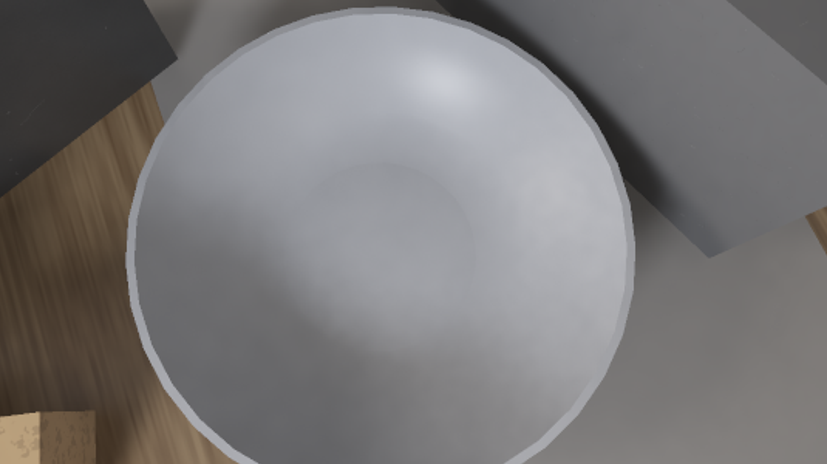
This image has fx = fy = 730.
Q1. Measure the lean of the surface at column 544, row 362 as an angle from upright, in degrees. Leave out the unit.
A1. 44

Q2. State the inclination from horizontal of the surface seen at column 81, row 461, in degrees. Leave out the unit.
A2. 90

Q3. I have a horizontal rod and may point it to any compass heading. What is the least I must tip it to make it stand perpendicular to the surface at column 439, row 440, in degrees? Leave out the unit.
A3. 45

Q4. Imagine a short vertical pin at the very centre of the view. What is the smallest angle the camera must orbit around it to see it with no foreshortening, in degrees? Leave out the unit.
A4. 77

